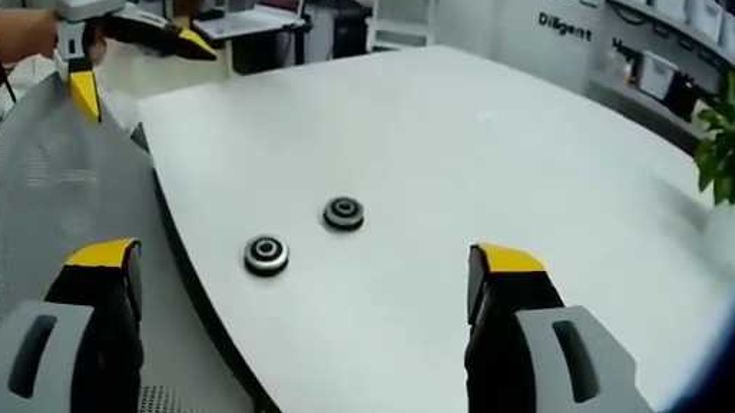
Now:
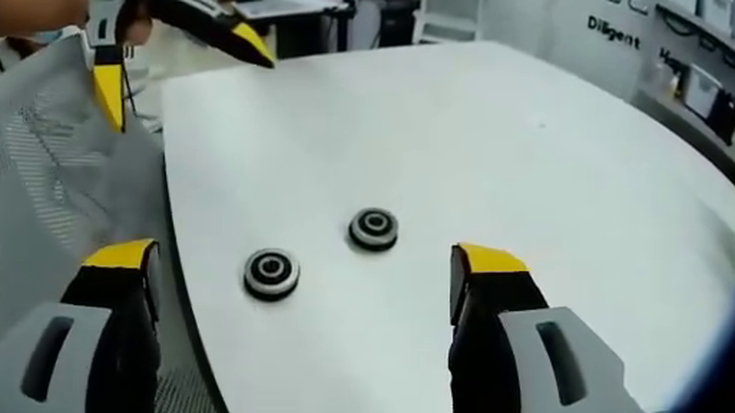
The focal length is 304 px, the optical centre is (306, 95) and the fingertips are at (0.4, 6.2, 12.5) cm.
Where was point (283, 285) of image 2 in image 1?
[277, 262]
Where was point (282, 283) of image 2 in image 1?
[276, 260]
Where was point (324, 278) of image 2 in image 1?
[306, 255]
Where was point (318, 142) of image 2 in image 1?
[288, 146]
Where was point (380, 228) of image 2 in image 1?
[348, 212]
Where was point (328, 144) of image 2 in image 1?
[297, 147]
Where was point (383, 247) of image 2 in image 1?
[352, 227]
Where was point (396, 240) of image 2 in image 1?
[362, 220]
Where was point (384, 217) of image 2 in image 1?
[351, 203]
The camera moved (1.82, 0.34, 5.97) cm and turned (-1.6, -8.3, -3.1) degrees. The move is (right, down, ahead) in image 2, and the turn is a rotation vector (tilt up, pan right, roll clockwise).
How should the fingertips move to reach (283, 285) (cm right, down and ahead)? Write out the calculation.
Same point in image 1: (277, 262)
Lens distortion: too large to triangulate
Estimated depth ≈ 18.7 cm
Right of the camera ≈ -1.6 cm
Down from the camera ≈ 13.6 cm
Offset = (right, down, depth) − fingertips = (-1.6, 13.6, 18.7) − (0.4, 6.2, 12.5) = (-2.0, 7.4, 6.2) cm
Between the fingers? no
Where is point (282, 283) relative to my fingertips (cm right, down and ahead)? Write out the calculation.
Same point in image 1: (276, 260)
Lens distortion: too large to triangulate
Estimated depth ≈ 18.9 cm
Right of the camera ≈ -1.7 cm
Down from the camera ≈ 13.5 cm
Offset = (right, down, depth) − fingertips = (-1.7, 13.5, 18.9) − (0.4, 6.2, 12.5) = (-2.1, 7.3, 6.4) cm
Between the fingers? no
